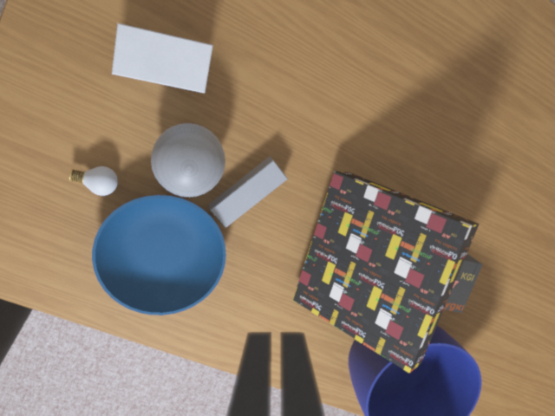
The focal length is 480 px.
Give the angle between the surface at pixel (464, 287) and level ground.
around 0 degrees
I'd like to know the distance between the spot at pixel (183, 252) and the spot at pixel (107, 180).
around 0.109 m
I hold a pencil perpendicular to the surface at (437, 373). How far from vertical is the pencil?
around 80 degrees
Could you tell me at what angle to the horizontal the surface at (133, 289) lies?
around 44 degrees
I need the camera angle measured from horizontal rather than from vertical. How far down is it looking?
around 69 degrees
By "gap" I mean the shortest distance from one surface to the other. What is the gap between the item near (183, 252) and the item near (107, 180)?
around 0.017 m
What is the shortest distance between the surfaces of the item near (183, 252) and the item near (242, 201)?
around 0.005 m
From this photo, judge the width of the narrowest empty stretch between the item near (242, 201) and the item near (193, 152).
around 0.022 m
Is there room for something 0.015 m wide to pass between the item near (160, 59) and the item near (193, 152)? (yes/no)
yes
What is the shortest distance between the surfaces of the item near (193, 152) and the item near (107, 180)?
around 0.039 m
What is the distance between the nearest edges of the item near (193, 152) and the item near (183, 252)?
around 0.005 m
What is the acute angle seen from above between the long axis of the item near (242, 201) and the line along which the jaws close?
around 37 degrees
